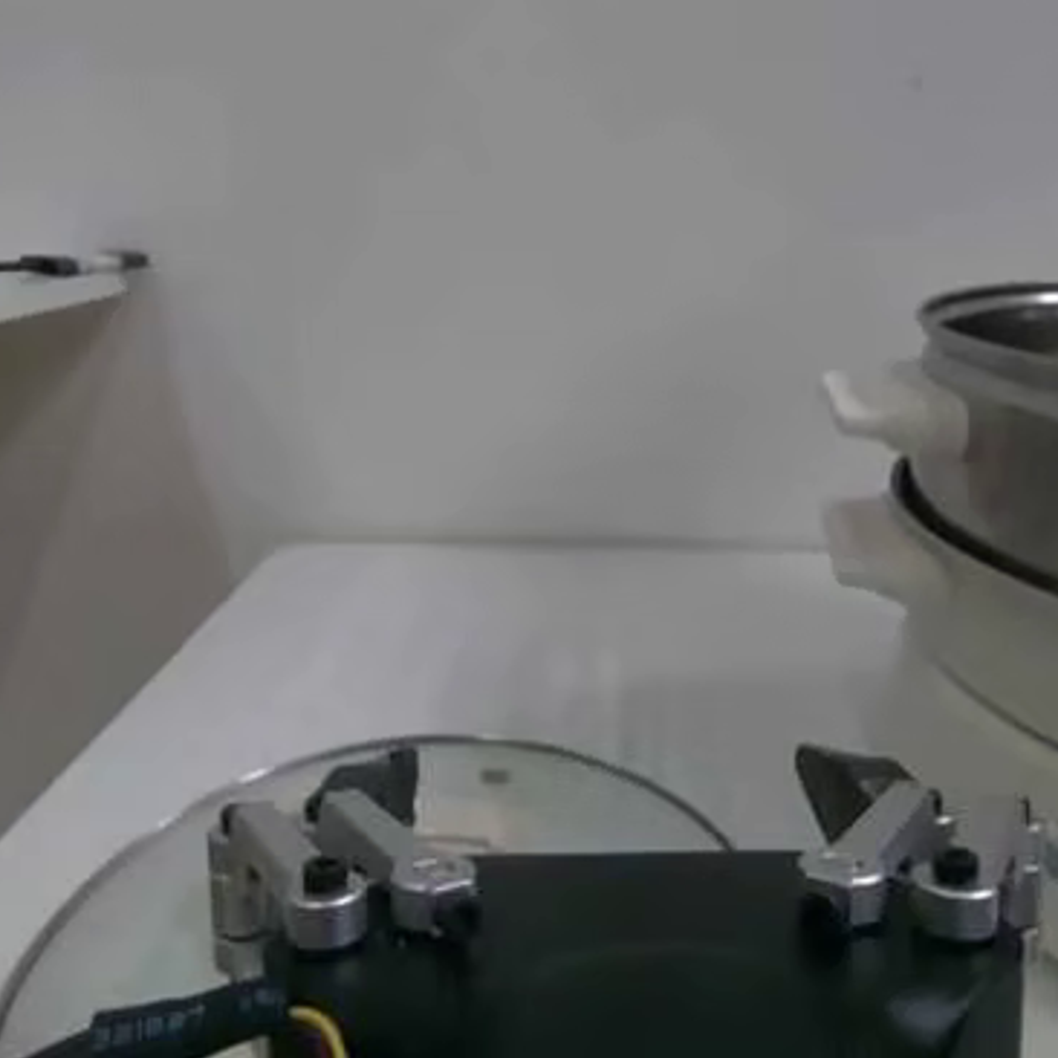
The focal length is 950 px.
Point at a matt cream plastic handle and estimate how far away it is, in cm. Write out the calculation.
Position in the image: (883, 559)
Endpoints: (845, 585), (909, 535)
Apparent span = sqrt((909 - 845)^2 + (585 - 535)^2) = 81 px
Real span: about 3.1 cm
Depth = focal length * real span / apparent span = 950 * 3.1 / 81 = 36.4 cm
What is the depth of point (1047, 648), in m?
0.31
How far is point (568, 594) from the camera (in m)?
0.66
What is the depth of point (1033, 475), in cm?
29.8
